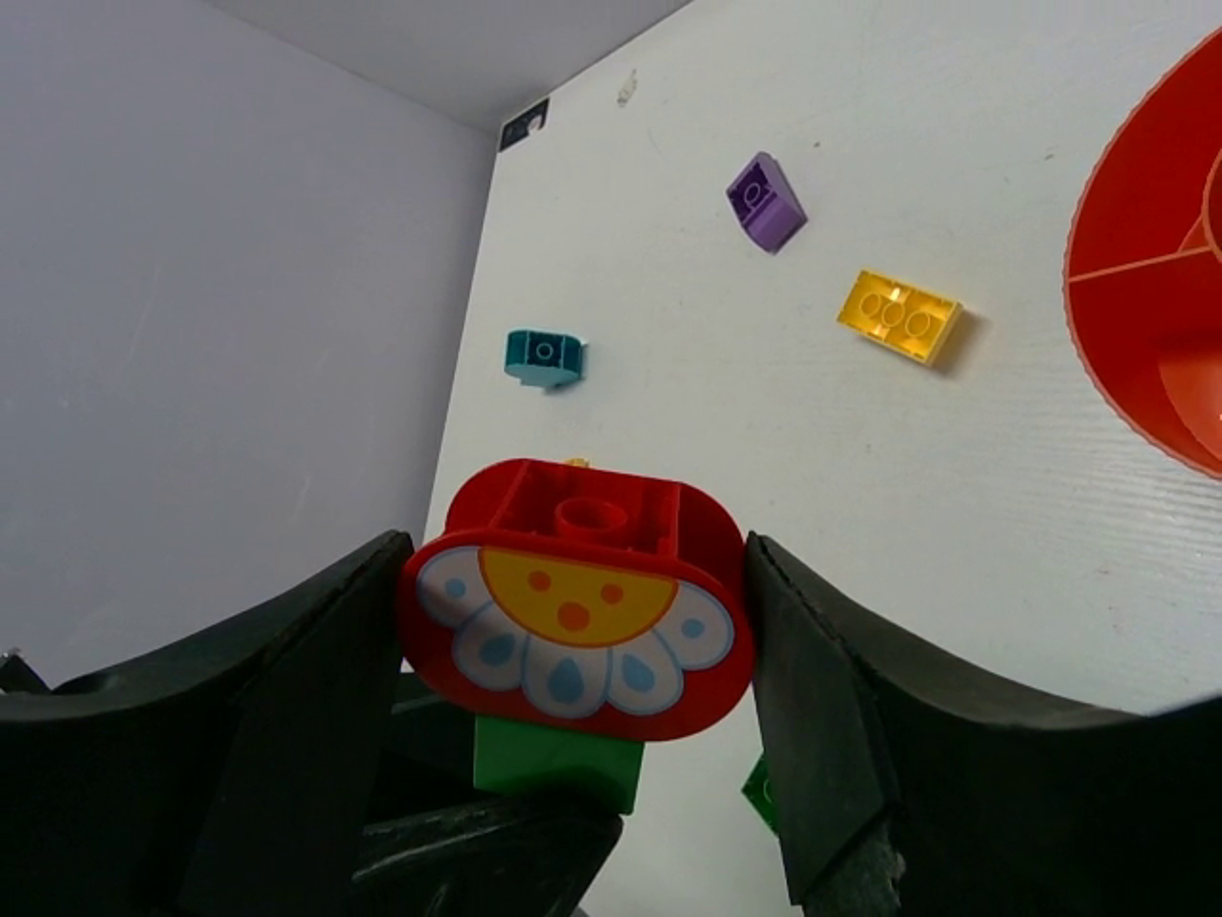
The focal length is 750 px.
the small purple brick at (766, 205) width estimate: 0.038 m
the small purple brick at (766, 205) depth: 0.464 m
